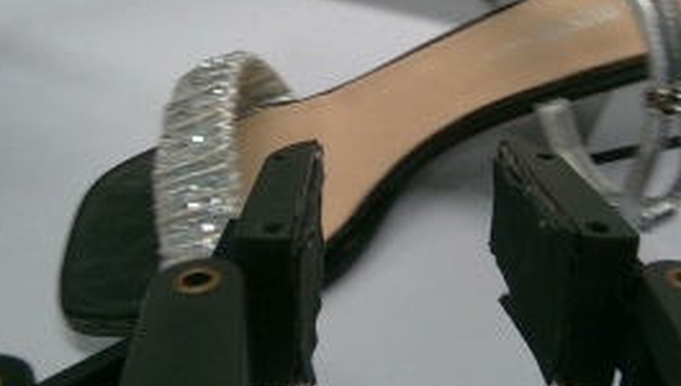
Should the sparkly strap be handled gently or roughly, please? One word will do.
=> Gently
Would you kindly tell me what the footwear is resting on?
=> A pale, plain surface
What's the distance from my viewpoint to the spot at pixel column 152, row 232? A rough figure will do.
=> Approx. 20 centimetres.
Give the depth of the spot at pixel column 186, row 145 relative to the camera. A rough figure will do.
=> Approx. 18 centimetres.
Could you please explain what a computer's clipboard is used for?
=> A clipboard temporarily holds copied or cut data so that it can be pasted elsewhere.
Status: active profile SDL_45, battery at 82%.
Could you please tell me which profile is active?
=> SDL_45
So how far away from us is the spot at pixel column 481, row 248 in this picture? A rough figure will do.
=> Approx. 19 centimetres.
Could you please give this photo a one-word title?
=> Sandal
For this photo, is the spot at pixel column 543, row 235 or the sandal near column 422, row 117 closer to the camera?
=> The spot at pixel column 543, row 235.
